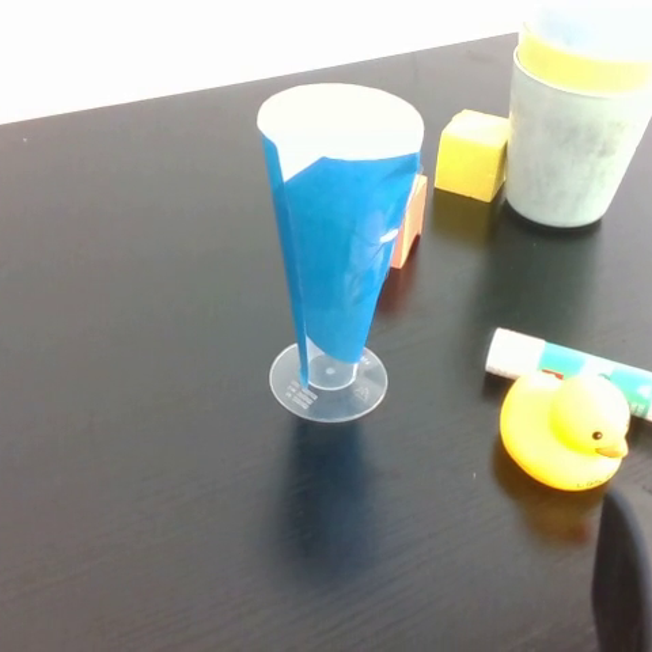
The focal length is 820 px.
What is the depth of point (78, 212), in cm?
47.4
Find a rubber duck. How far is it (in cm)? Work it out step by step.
Location: (564, 429)
Endpoints: (502, 428), (625, 435)
Apparent size = √((625 - 502)² + (435 - 428)²) = 123 px
Physical size ≈ 4.9 cm
Distance = focal length × physical size / apparent size = 820 × 4.9 / 123 = 32.7 cm
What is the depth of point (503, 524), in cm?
31.6
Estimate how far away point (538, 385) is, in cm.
34.3
